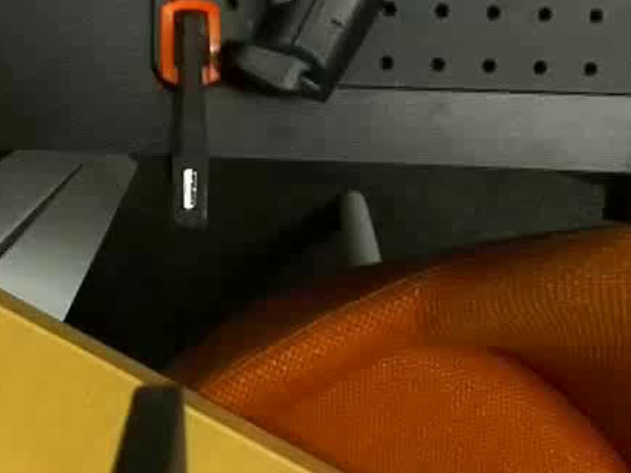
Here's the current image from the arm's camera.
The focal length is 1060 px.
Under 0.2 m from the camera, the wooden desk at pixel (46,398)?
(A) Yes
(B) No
B
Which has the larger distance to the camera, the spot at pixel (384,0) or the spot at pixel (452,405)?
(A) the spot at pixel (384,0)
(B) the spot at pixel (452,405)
B
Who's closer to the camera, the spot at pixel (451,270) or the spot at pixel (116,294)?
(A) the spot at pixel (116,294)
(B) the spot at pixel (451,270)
B
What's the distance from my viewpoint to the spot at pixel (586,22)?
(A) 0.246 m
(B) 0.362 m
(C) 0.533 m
C
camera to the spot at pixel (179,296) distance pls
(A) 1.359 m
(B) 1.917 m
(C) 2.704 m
A
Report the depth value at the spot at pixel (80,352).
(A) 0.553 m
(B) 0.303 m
A
